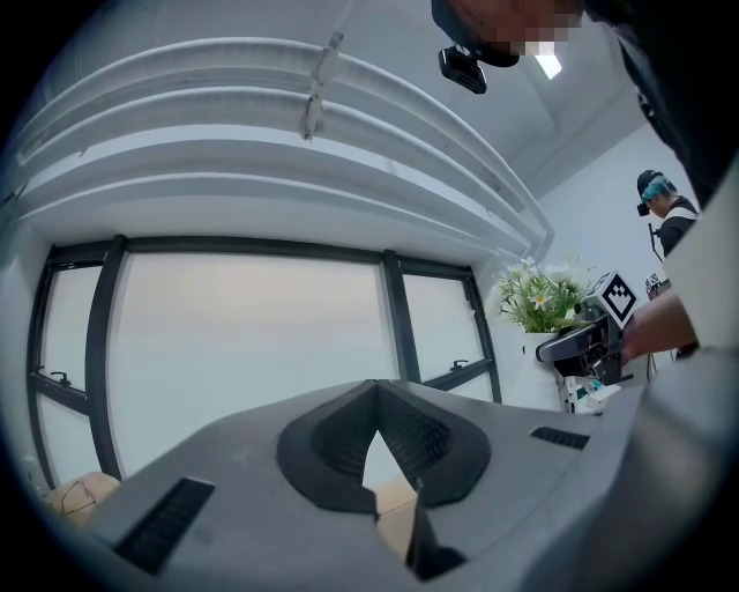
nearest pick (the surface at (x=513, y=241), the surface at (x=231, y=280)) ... the surface at (x=231, y=280)
